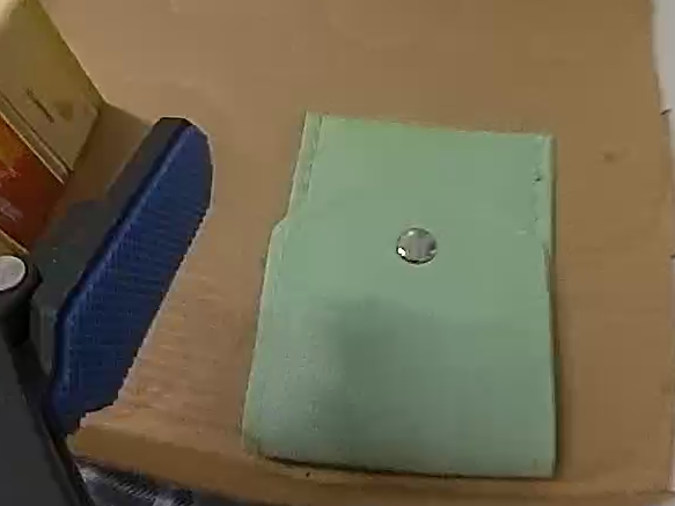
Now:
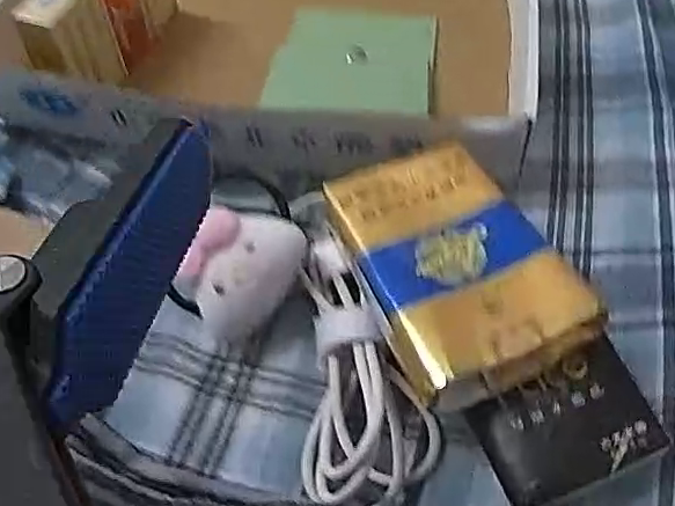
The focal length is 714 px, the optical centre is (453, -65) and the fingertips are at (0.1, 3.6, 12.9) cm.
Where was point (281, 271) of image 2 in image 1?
out of view
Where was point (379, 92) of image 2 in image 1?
[468, 376]
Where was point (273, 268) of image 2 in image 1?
out of view
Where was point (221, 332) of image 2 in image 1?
out of view
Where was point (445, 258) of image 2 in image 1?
out of view
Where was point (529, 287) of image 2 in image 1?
out of view
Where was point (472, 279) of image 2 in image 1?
out of view
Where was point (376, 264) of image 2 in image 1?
out of view
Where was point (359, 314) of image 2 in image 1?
out of view
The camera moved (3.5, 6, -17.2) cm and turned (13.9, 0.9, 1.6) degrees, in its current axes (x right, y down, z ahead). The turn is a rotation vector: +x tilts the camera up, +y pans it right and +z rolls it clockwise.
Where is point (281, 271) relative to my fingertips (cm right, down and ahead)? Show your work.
Match in image 1: out of view, so can't triangulate
Depth ~ 20.0 cm
Right of the camera ~ -5.3 cm
Down from the camera ~ 10.5 cm
Offset = (right, down, depth) - fingertips = (-5.3, 10.5, 20.0) - (0.1, 3.6, 12.9) = (-5.4, 6.9, 7.1) cm
Is that point where the fingertips would close? no
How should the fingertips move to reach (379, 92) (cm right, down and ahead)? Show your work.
Match in image 1: (468, 376)
Lens distortion: large, but it mostly cancels out here
Corrected for the turn = (468, 376) rotated by (-13.9, -0.9, -1.6) degrees = (476, 663)
Parallax in y = 663 - 92 = 571 px
Pixels from centre = 663 - (-65) = 728 px
Depth = (focal length * move down - pixels from centre * move ahead) / parallax = (714 * 6 - 728 * (-17.2)) / 571 = (4284 - (-12521.6)) / 571 = 16805.6 / 571 = 29.4 cm
Right of the camera = (x - centre x) * depth / focal length = (379 - 453) * 29.4 / 714 = -3.0 cm
Down from the camera = (y - centre y) * depth / focal length = (92 - (-65)) * 29.4 / 714 = 6.5 cm
Offset = (right, down, depth) - fingertips = (-3.0, 6.5, 29.4) - (0.1, 3.6, 12.9) = (-3.1, 2.9, 16.5) cm
Is that point where the fingertips would close? no
